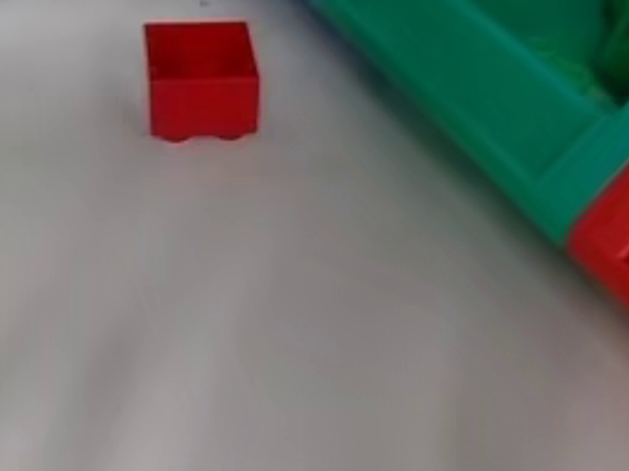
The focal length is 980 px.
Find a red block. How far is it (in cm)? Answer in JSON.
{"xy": [205, 87], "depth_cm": 27.2}
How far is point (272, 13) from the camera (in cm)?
33.2
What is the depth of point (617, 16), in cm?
31.7
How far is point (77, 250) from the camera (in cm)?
25.8
